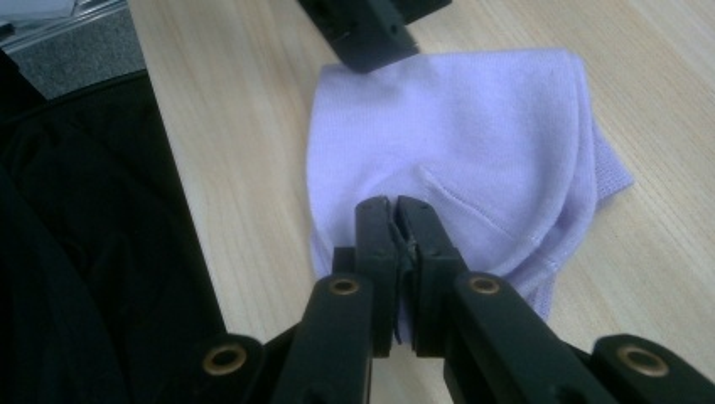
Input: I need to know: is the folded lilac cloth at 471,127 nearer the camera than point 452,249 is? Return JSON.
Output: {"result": false}
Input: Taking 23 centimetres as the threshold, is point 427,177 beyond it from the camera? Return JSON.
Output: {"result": false}
